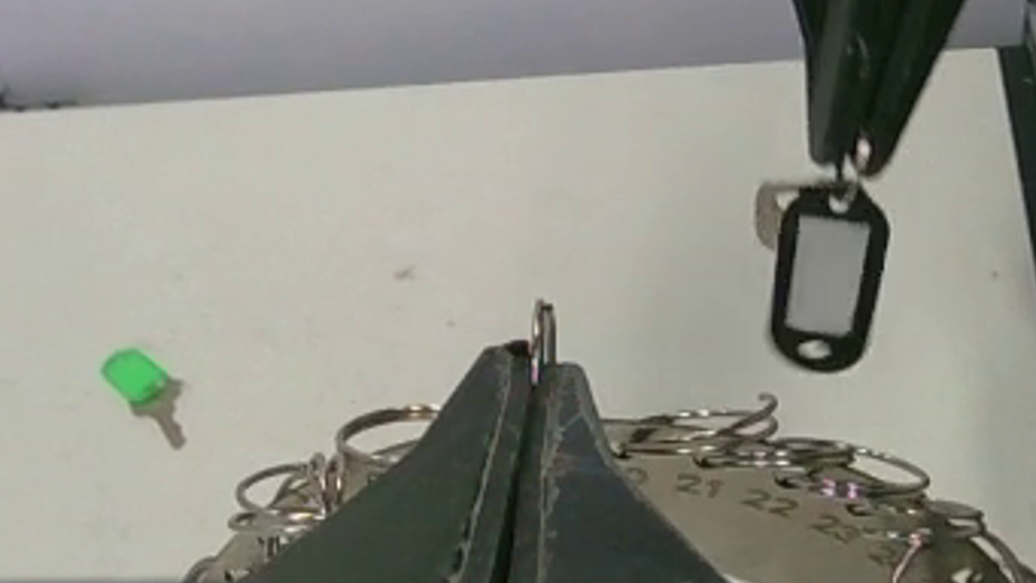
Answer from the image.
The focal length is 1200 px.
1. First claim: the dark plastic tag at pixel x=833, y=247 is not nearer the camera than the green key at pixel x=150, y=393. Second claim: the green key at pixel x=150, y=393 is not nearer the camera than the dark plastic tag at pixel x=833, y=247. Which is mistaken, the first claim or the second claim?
the first claim
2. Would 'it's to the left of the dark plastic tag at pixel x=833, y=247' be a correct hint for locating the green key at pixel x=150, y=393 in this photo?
yes
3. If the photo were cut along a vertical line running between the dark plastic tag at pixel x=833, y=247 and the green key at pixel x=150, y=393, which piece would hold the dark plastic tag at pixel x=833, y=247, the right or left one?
right
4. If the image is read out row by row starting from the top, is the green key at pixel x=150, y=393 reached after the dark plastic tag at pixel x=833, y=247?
yes
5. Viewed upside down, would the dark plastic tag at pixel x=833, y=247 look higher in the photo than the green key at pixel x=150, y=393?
no
